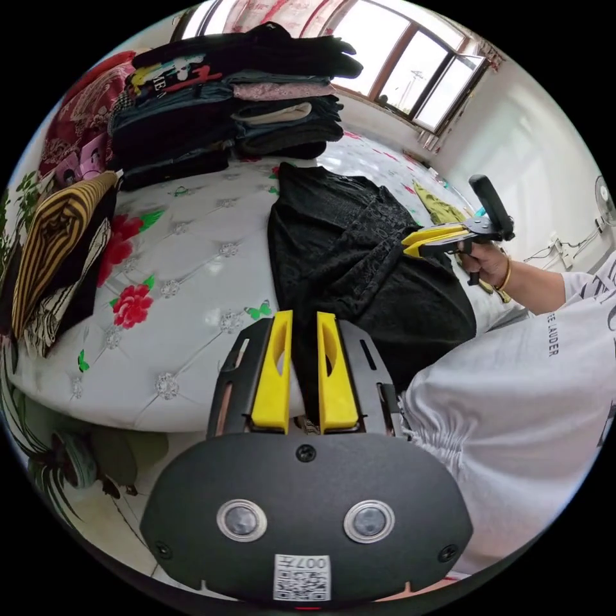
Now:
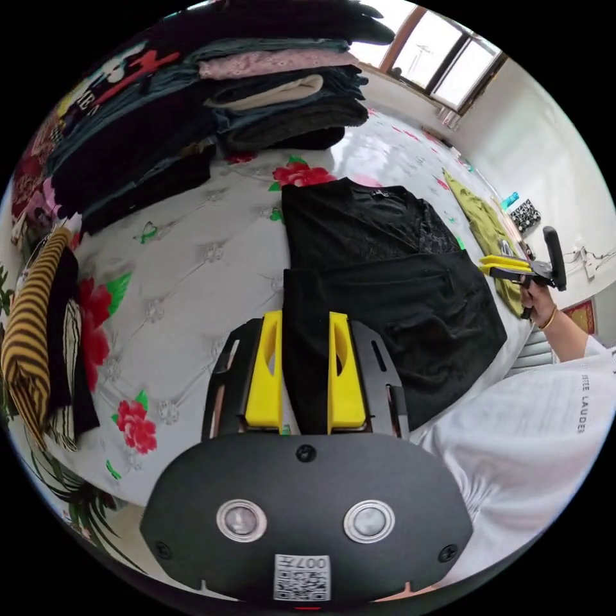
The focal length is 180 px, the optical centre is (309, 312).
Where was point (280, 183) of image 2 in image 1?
[277, 174]
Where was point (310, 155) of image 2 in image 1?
[300, 162]
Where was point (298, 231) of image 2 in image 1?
[287, 197]
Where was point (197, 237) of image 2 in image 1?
[218, 195]
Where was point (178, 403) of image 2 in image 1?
[182, 281]
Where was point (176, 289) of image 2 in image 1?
[199, 218]
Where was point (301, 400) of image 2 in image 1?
[281, 284]
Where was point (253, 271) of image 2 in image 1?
[255, 213]
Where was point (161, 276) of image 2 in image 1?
[189, 212]
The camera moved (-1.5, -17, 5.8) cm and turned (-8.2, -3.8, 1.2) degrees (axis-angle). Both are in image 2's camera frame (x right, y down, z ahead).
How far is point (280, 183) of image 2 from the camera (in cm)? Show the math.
Same point in image 1: (277, 174)
Lens distortion: too large to triangulate
Depth by eye ≈ 27.3 cm
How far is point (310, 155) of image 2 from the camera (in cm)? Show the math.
Same point in image 1: (300, 162)
Lens distortion: too large to triangulate
Depth by eye ≈ 32.2 cm
